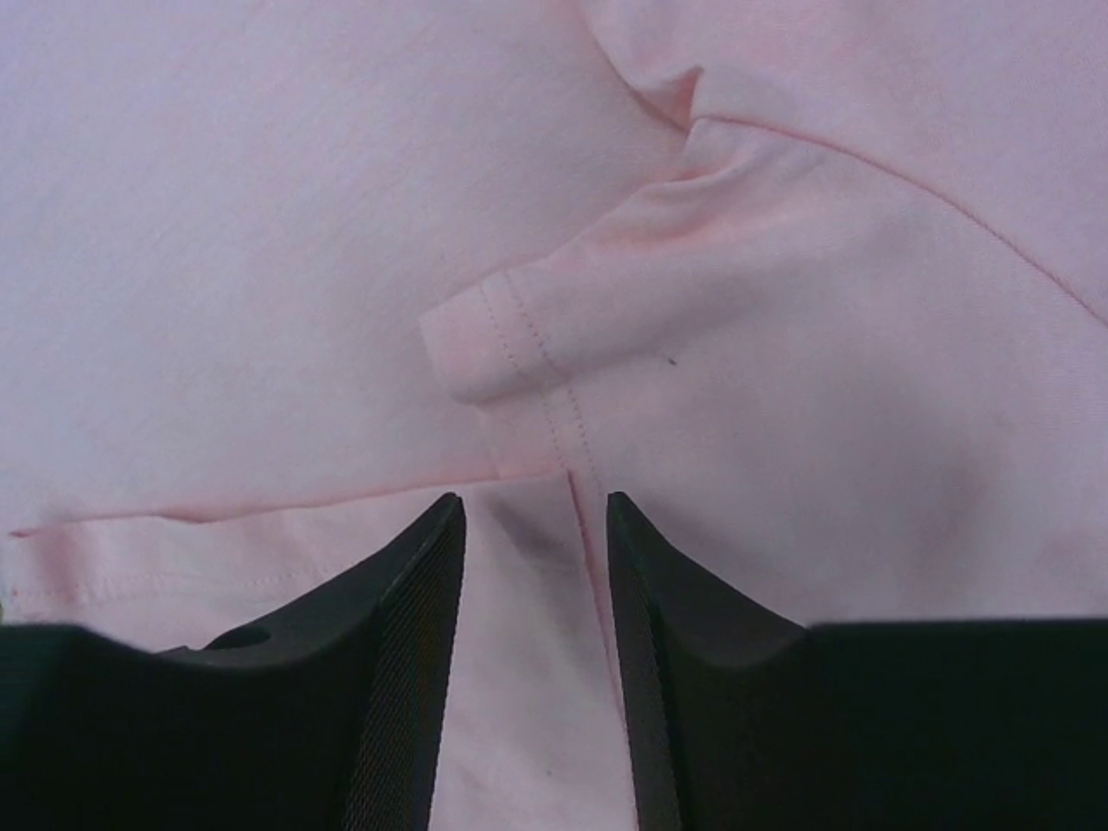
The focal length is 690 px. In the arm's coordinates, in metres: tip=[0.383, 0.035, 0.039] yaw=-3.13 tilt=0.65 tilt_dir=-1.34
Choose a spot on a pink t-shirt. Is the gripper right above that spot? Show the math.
Pink t-shirt: at (752, 267)
Spot straight below the gripper: (548, 482)
Offset right in the image ≈ 0.045 m
Offset up in the image ≈ 0.050 m
Image right, in the arm's axes = (cos(yaw), sin(yaw)) = (cos(-3.13), sin(-3.13)) = (-1.000, -0.012)
Image up, in the arm's axes = (-sin(yaw), cos(yaw)) = (0.012, -1.000)
Move = offset right × image right + offset up × image up = 0.045 × (-1.000, -0.012) + 0.050 × (0.012, -1.000) = (-0.044, -0.051) m
Target = tip + move = (0.383, 0.035) + (-0.044, -0.051) = (0.339, -0.016) m
Distance to move = √((-0.044)² + (-0.051)²) = 0.067 m
Lined up (within 0.02 m)? 0.067 ≥ 0.02, so no
